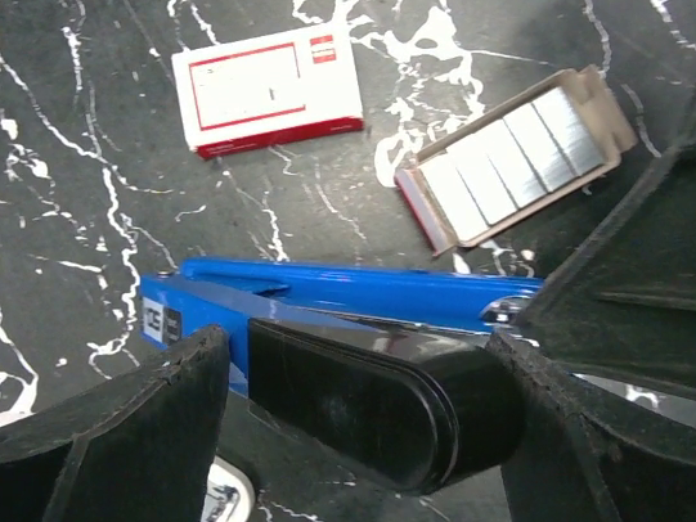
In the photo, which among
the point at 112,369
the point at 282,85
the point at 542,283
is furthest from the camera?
the point at 112,369

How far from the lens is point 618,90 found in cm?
22.1

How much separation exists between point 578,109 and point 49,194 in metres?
0.22

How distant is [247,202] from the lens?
0.758 feet

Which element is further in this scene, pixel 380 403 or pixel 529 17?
pixel 529 17

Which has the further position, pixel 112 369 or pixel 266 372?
pixel 112 369

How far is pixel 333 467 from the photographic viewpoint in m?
0.23

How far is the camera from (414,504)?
22.6 cm

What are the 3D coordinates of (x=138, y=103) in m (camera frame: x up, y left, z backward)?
(0.065, 0.087, -0.234)

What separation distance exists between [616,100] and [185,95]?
0.560 ft

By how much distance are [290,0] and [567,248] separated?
15.2cm

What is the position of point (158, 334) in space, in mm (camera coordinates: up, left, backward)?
(-27, 68, -200)

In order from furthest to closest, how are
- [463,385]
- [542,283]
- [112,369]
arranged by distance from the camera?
1. [112,369]
2. [542,283]
3. [463,385]

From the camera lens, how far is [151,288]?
7.89 inches

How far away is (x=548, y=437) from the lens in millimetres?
95

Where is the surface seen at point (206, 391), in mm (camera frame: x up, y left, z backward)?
(-30, 33, -130)

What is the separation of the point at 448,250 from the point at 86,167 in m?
0.15

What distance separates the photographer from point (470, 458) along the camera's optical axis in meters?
0.10

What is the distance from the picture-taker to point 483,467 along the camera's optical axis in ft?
0.33

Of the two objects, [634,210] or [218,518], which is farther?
[218,518]

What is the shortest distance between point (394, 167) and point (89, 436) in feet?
0.56

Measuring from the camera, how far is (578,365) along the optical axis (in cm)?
15.5

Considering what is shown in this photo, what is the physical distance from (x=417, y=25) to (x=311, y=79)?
0.168ft
